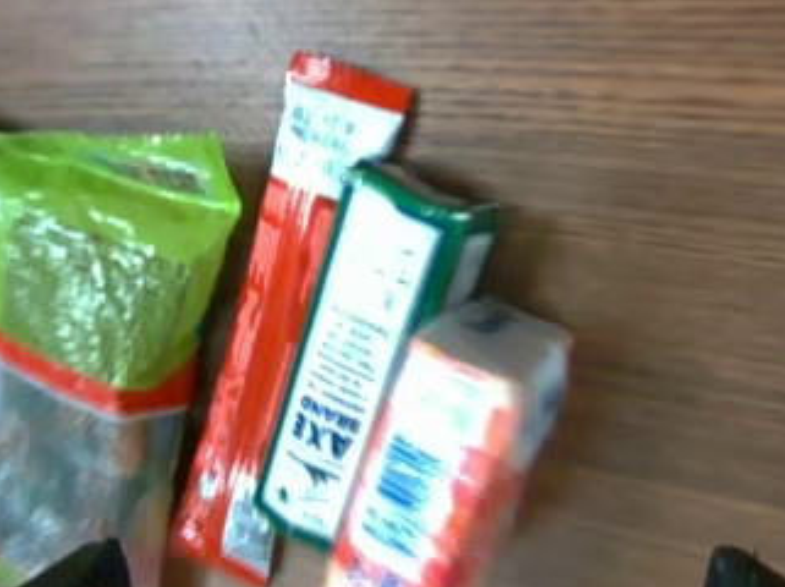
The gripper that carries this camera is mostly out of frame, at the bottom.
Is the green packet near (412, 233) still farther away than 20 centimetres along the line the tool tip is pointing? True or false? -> False
